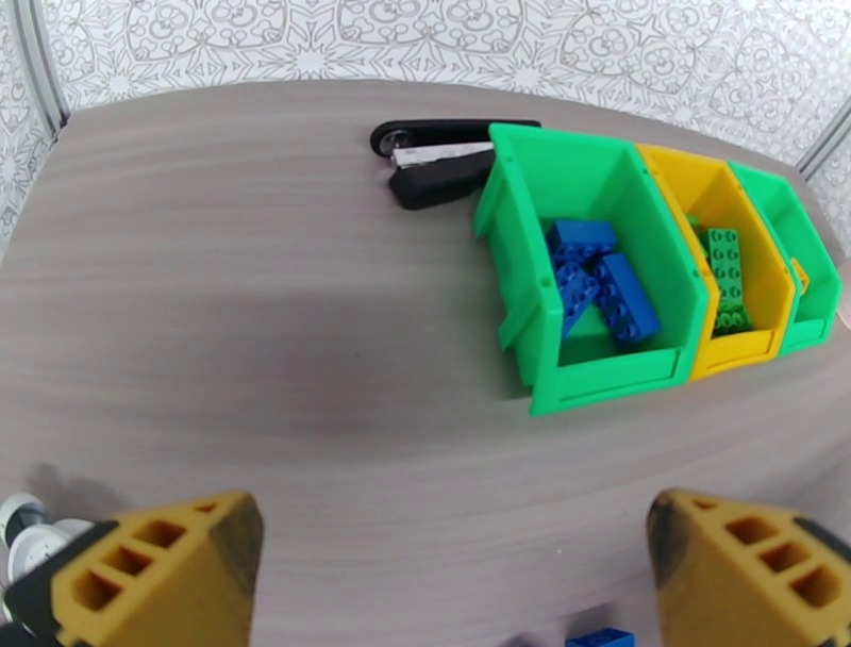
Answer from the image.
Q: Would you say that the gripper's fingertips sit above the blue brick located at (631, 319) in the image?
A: No.
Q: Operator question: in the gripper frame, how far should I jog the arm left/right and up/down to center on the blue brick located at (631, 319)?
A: Right by 0.124 metres; down by 0.052 metres.
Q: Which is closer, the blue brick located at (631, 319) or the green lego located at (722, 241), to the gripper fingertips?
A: The blue brick.
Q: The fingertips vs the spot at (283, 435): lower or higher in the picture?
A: Lower.
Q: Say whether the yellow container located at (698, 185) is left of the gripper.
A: No.
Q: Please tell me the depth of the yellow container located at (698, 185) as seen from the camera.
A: 0.350 metres.
